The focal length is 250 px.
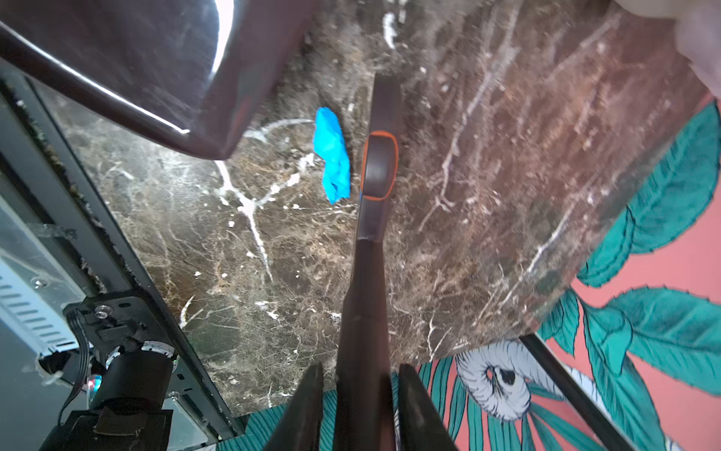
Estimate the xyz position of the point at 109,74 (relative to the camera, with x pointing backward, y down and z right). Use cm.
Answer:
(-17.0, -10.0, -16.6)

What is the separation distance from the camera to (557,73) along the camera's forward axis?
26.2 cm

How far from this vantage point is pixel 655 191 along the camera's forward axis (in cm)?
42.7

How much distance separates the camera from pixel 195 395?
396 millimetres

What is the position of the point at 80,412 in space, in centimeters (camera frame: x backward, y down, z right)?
(-24.5, 16.1, -26.9)

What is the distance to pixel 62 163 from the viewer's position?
7.63 inches

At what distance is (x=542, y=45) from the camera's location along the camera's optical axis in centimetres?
24.2

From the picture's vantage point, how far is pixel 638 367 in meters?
0.482

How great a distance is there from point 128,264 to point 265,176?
16.2 cm

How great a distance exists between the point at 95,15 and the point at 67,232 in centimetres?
16.8

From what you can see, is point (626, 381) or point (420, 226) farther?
point (626, 381)

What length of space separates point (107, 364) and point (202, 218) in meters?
0.209

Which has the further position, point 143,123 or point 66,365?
point 66,365

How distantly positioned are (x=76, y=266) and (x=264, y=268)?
0.167m

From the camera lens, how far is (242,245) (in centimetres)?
27.4

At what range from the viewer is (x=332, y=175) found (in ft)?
0.827

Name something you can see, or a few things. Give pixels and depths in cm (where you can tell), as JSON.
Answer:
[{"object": "brush", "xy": [364, 312]}, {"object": "blue scrap", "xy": [331, 156], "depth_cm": 24.0}, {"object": "dustpan", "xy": [136, 70], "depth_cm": 17.2}]

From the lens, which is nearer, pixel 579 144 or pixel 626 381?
pixel 579 144
